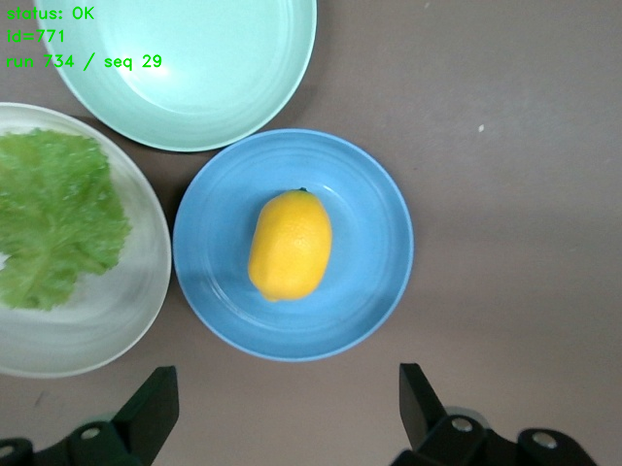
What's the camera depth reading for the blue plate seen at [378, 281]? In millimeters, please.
about 335 millimeters
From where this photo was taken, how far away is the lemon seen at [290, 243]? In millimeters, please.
about 275 millimeters
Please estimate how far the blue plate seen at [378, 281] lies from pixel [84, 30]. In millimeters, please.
about 309 millimeters
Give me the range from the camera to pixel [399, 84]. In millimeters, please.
about 313 millimeters
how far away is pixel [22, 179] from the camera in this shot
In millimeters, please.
about 264 millimeters
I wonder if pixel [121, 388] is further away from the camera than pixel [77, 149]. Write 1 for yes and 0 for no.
1
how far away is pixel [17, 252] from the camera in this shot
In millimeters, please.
about 276 millimeters
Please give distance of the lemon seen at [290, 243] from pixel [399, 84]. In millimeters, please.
about 164 millimeters
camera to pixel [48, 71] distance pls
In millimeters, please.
about 302 millimeters
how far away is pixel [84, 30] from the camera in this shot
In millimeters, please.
about 284 millimeters
